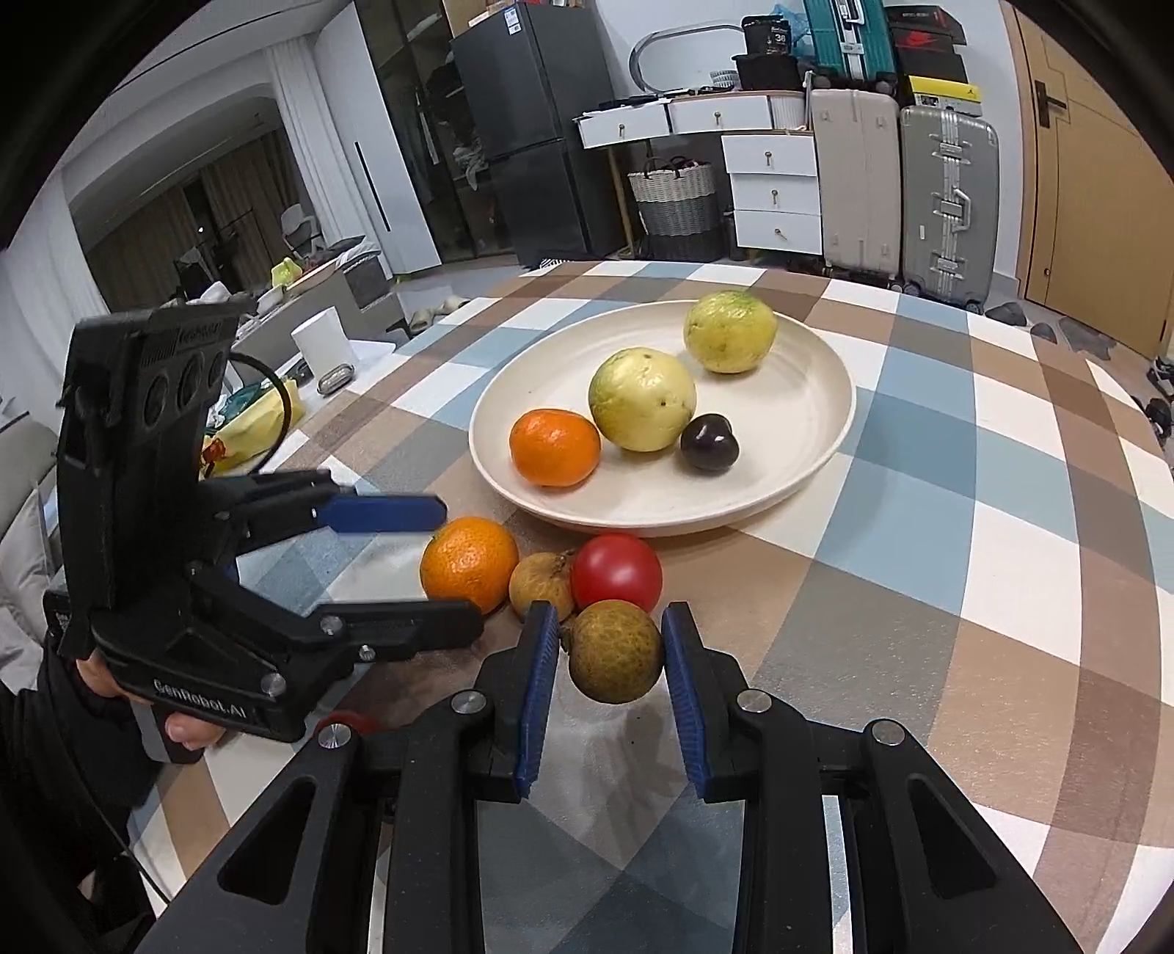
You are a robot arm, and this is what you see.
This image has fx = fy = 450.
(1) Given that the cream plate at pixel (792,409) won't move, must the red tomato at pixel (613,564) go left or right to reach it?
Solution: Right
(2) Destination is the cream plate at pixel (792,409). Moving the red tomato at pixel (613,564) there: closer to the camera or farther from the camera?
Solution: Farther
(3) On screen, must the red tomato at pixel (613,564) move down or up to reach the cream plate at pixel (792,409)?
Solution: Up
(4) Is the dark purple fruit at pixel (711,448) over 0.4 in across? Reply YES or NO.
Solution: YES
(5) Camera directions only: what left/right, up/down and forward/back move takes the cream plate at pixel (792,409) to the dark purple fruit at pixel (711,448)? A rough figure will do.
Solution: Left 2 in; down 1 in; back 1 in
